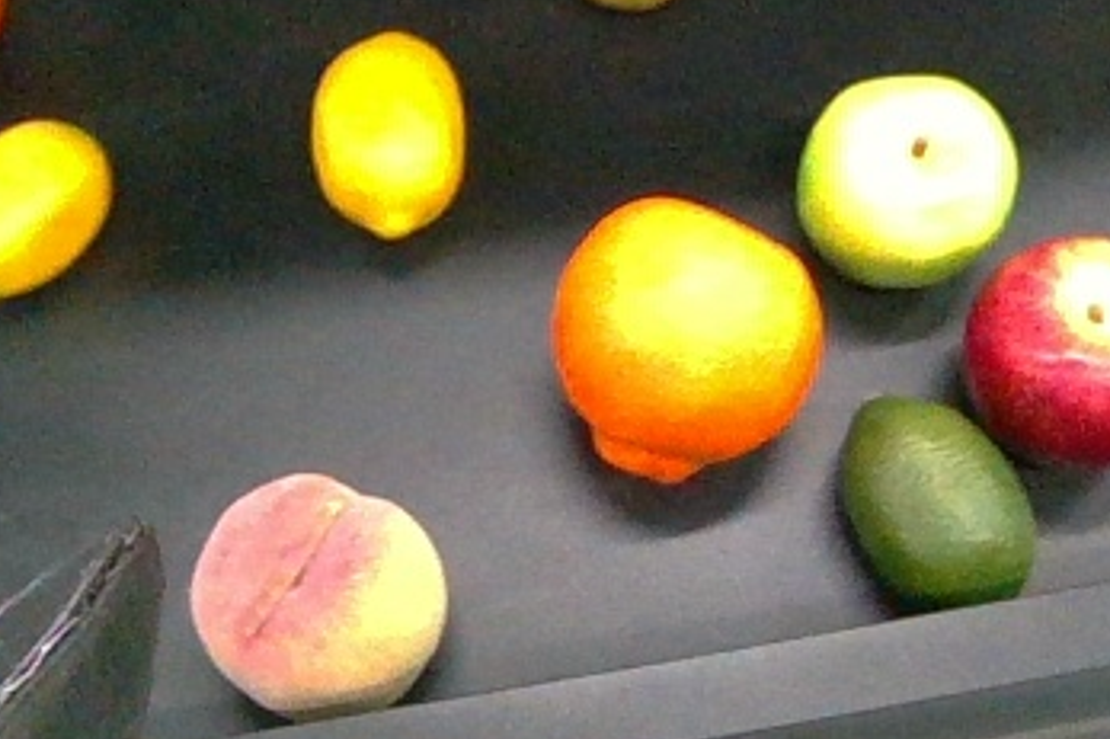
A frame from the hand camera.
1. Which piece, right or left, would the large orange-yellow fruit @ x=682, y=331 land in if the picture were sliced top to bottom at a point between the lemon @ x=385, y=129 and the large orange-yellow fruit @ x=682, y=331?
right
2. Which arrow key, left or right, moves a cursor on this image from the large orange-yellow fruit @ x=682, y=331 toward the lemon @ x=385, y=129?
left
